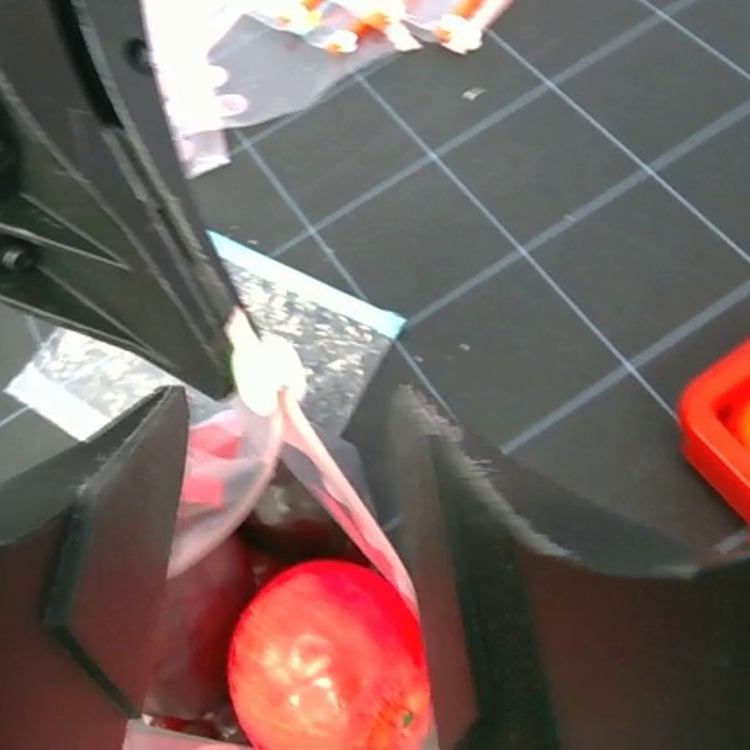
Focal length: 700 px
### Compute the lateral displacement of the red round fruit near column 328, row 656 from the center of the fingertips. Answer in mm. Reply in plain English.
For the red round fruit near column 328, row 656: 13 mm right.

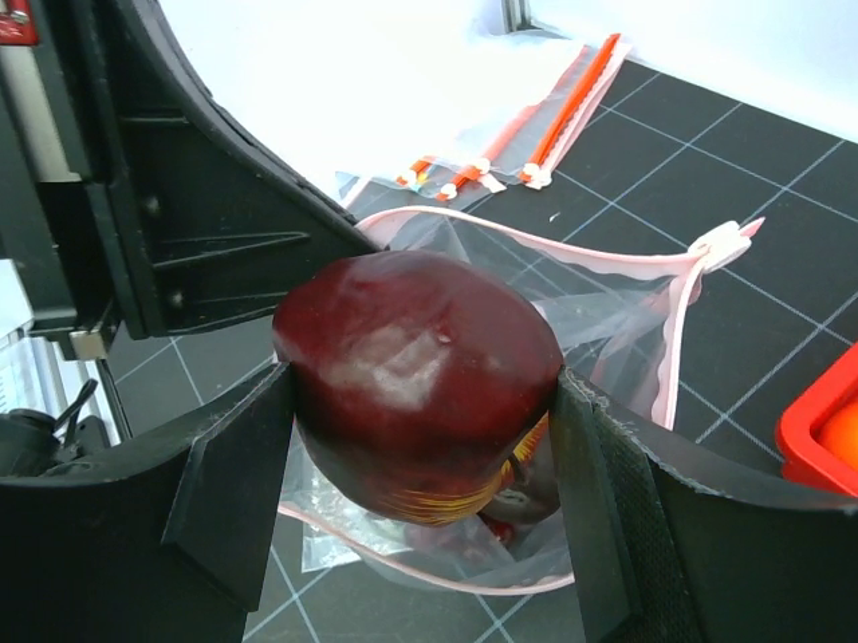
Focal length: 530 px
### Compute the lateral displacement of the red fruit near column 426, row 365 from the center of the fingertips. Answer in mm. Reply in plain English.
For the red fruit near column 426, row 365: 2 mm right.

